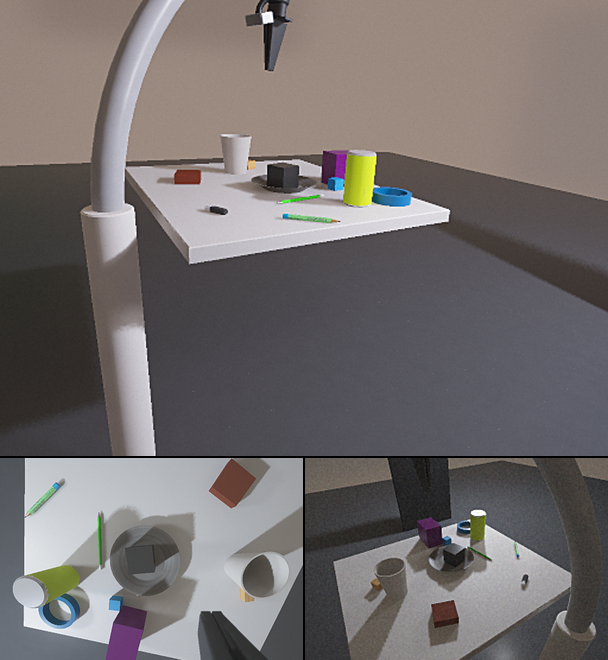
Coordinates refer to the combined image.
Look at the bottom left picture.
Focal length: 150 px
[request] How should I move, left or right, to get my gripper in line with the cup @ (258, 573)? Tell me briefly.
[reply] I'd say right.
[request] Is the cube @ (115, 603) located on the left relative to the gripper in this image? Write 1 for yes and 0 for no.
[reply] 1
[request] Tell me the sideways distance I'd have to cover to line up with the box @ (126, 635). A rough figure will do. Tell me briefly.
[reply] My estimate is 11 centimetres to the left.
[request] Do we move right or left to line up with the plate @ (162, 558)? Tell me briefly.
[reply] My answer: left.
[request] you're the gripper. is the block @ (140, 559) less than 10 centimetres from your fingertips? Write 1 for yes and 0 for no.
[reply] 0
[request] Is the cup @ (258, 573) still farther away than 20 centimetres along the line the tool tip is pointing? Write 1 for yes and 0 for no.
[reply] 1
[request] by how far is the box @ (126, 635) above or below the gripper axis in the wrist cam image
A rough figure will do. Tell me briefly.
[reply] You need 18 centimetres down.
